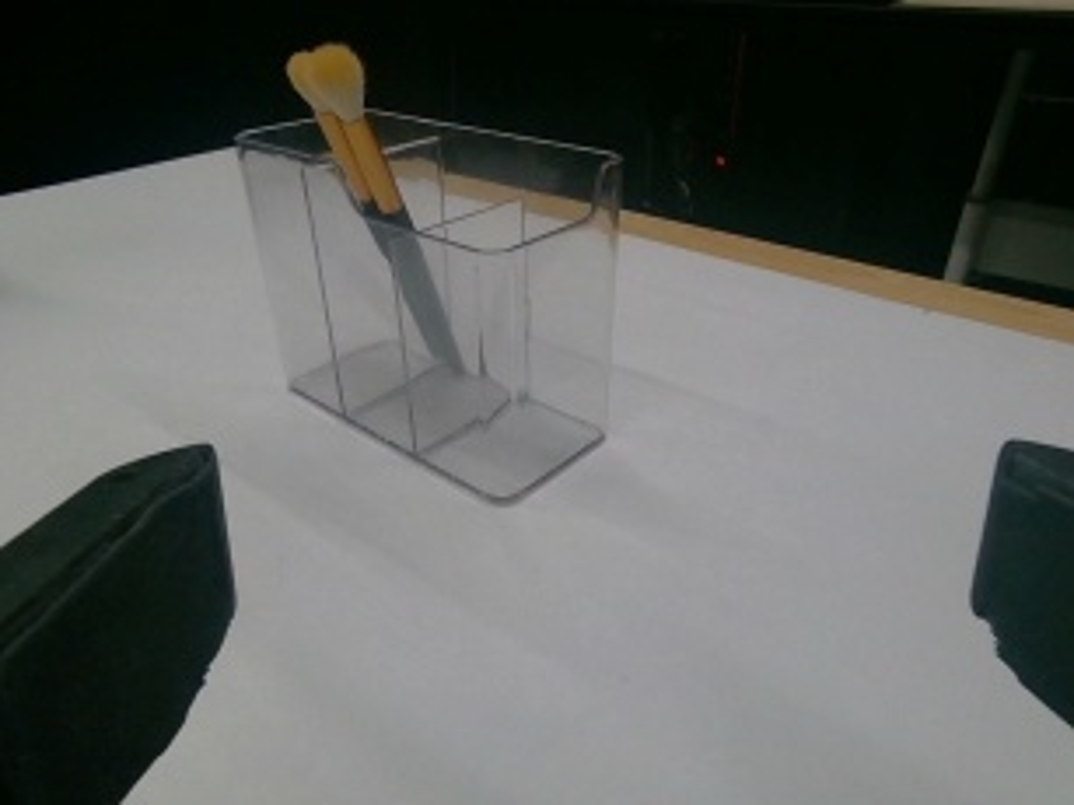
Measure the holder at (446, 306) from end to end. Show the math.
Real size ≈ 12.3 cm
Opposite edges: (413, 455), (431, 120)
Size in pixels = √((431 - 413)² + (455 - 120)²) = 335 px
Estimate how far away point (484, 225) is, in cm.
27.6
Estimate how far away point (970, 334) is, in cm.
35.6
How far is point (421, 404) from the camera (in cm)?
25.3
